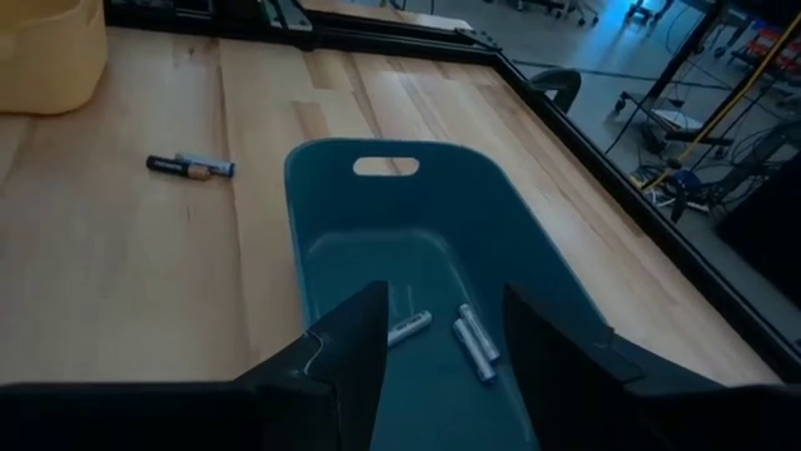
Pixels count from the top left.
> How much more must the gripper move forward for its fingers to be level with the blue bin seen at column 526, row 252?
About 13.4 centimetres.
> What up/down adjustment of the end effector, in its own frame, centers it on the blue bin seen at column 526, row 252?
4.7 centimetres down.
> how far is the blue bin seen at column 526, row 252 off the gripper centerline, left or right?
6.4 centimetres right.
